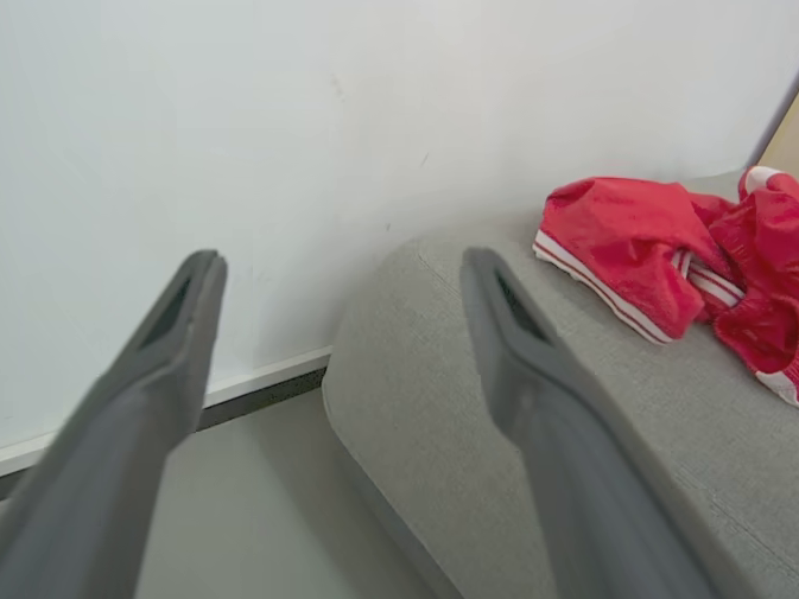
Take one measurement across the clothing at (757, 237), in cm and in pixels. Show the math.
True span ≈ 13.7 cm
Opposite edges: (715, 332), (786, 175)
Span in the image = sqrt((786 - 715)^2 + (332 - 175)^2) = 172 px
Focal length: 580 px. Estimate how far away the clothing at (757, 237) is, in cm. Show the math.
Distance = focal length * true span / span in the image = 580 * 13.7 / 172 = 46.2 cm
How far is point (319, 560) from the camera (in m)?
0.602
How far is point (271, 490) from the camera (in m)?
0.664
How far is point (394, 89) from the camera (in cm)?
62.0
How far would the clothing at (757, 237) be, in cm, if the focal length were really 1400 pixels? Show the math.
Distance = focal length * true span / span in the image = 1400 * 13.7 / 172 = 111.5 cm
